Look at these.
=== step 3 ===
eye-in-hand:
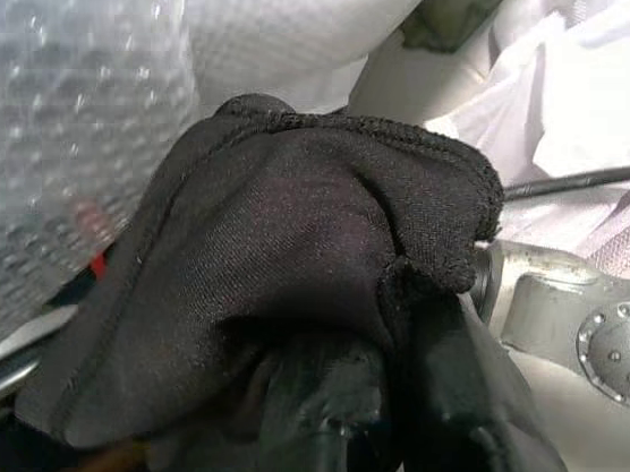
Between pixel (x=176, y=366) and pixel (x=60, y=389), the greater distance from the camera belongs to pixel (x=60, y=389).
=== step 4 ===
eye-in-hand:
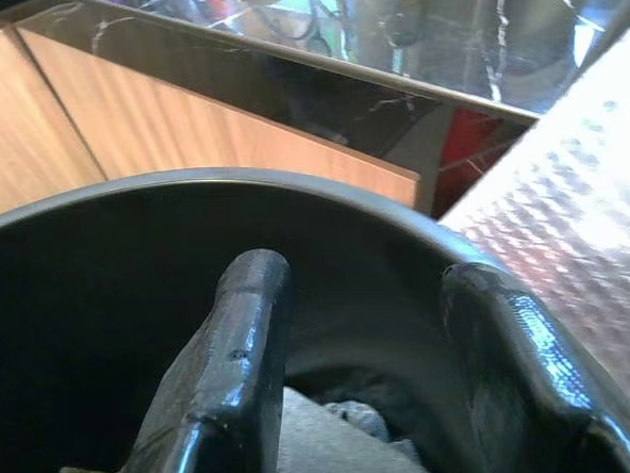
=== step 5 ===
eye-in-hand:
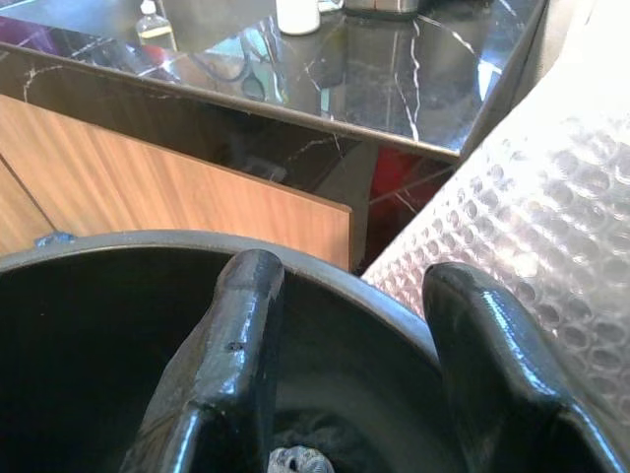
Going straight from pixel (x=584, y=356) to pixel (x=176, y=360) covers 12.7 cm.
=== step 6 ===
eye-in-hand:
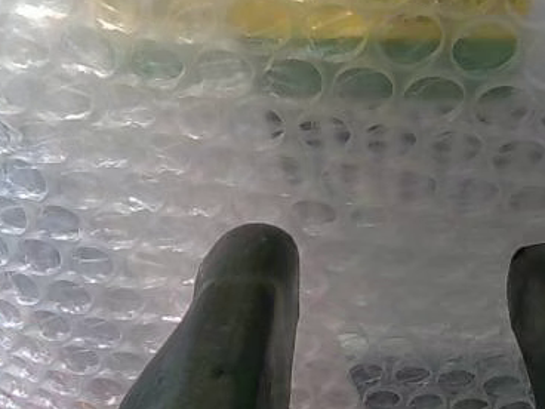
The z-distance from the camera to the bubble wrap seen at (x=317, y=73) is 9.9 cm.
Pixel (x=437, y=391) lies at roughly 13.3 cm from the camera.
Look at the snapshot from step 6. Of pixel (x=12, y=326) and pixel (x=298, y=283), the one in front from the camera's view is pixel (x=298, y=283).
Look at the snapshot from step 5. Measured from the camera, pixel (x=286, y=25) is 53.1 cm away.
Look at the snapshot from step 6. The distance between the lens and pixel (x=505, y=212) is 10.7 cm.
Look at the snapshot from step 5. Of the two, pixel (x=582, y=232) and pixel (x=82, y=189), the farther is pixel (x=82, y=189).
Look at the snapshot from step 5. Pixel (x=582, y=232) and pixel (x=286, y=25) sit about 50.7 cm from each other.
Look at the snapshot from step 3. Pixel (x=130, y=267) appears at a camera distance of 9.7 cm.
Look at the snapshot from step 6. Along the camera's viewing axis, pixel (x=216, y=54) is 10.0 cm out.
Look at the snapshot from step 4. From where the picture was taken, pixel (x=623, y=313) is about 14.3 cm away.
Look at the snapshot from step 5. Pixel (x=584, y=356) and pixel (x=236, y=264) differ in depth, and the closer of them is pixel (x=236, y=264).
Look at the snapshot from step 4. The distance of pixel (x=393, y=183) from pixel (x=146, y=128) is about 55.0 cm.
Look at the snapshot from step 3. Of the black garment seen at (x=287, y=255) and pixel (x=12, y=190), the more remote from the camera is pixel (x=12, y=190).
